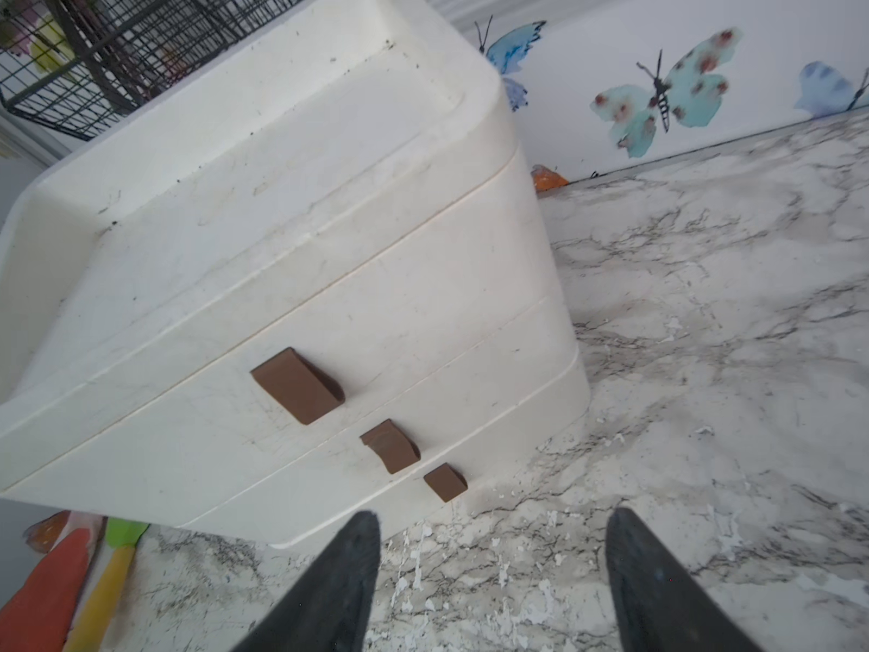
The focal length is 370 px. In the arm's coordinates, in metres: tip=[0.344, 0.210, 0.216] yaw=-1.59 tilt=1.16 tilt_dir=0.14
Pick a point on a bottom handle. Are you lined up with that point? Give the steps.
Bottom handle: pixel (445, 481)
Going straight down, the gripper lands at: (586, 595)
Gap right in the picture ≈ -0.088 m
Gap up in the picture ≈ 0.062 m
Picture right, in the arm's axes = (cos(yaw), sin(yaw)) = (cos(-1.59), sin(-1.59)) = (-0.019, -1.000)
Picture up, in the arm's axes = (-sin(yaw), cos(yaw)) = (1.000, -0.019)
Move = gap right · picture right + gap up · picture up = -0.088 · (-0.019, -1.000) + 0.062 · (1.000, -0.019) = (0.064, 0.087) m
Goal = tip + move = (0.344, 0.210) + (0.064, 0.087) = (0.408, 0.297) m
Length of the move = √(0.064² + 0.087²) = 0.108 m
Lined up (within 0.02 m)? 0.108 ≥ 0.02, so no
